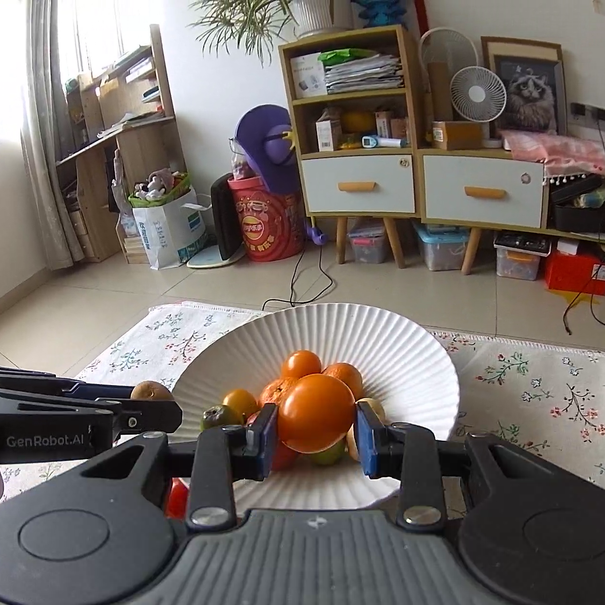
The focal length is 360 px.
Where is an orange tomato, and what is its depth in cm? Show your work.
Location: (317, 412)
Edges: (300, 452), (332, 376)
Size in pixels = sqrt((332 - 300)^2 + (452 - 376)^2) = 82 px
True size ≈ 3.2 cm
Distance from the camera = focal length * true size / size in pixels = 360 * 3.2 / 82 = 14.0 cm
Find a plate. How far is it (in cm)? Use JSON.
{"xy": [408, 371], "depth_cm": 26.1}
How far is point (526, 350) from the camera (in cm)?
28.8
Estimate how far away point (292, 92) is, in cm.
96.5
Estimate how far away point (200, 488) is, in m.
0.065
